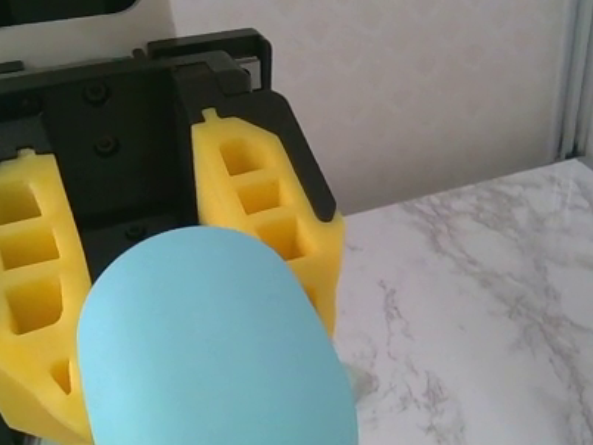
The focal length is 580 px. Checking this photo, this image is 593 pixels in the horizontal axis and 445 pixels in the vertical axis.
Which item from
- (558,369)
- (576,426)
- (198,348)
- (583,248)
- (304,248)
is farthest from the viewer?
(583,248)

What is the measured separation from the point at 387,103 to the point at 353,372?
378 millimetres

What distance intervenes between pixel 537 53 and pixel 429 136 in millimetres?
173

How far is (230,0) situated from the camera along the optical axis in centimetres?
65.4

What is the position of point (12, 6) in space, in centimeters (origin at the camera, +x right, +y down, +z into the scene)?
(-5.7, -4.3, 11.6)

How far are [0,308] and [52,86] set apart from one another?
0.060 m

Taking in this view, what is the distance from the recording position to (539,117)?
0.844m

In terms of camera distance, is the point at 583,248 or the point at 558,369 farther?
the point at 583,248

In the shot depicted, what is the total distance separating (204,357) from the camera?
0.089m

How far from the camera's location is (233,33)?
0.560 ft

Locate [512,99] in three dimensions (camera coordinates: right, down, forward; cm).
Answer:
(29.7, -16.9, 81.7)

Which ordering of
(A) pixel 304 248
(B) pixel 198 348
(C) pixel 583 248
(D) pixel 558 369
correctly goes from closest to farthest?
(B) pixel 198 348
(A) pixel 304 248
(D) pixel 558 369
(C) pixel 583 248

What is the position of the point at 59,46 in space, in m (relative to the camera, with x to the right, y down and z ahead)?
(-0.060, -0.045, 0.149)

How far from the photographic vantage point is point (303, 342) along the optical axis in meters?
0.093

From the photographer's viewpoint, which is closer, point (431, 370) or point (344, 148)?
point (431, 370)

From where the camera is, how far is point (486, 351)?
548 millimetres

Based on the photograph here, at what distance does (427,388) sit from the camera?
52.2 cm

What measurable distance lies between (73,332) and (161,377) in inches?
1.11

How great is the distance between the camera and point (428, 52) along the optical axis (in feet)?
2.453

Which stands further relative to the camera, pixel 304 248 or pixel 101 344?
pixel 304 248

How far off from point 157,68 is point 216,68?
0.048 ft

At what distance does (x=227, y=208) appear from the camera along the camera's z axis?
0.420ft
